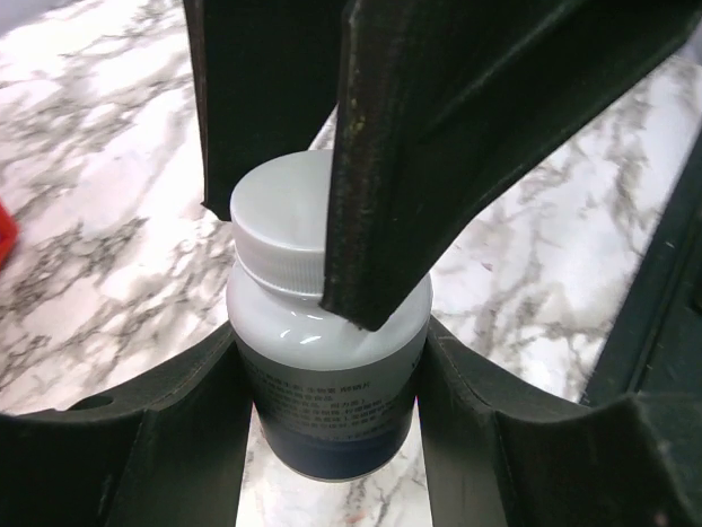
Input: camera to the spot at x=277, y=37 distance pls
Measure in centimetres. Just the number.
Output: 8.8
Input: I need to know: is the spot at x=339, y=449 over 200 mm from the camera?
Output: No
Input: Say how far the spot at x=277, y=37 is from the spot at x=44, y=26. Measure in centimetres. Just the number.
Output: 60.0
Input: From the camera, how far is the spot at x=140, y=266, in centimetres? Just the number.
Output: 36.8
